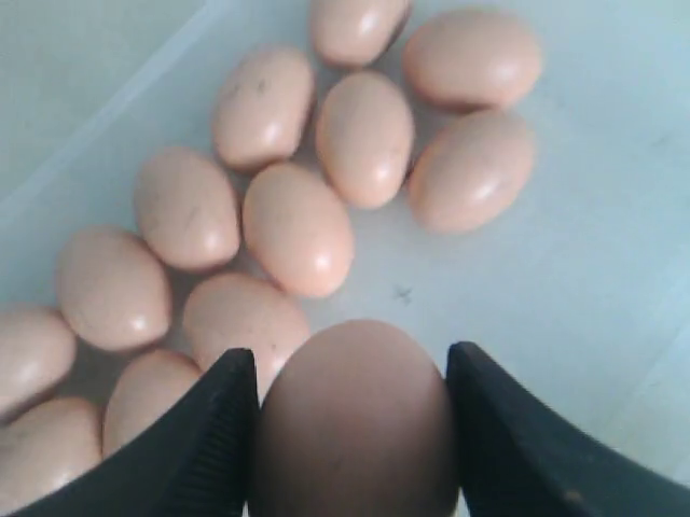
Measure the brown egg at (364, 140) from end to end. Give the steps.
True span ≈ 5.5 cm
Opposite edges: (364, 71), (364, 207)
Span in pixels = 207 − 71 = 136 px
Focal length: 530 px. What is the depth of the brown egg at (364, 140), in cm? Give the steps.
Distance from the camera = focal length × true span ÷ span in pixels = 530 × 5.5 ÷ 136 = 21.4 cm
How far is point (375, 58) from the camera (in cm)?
24.4
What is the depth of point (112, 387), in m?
0.24
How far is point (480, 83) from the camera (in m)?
0.22
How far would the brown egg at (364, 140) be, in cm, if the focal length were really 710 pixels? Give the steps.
Distance from the camera = focal length × true span ÷ span in pixels = 710 × 5.5 ÷ 136 = 28.7 cm
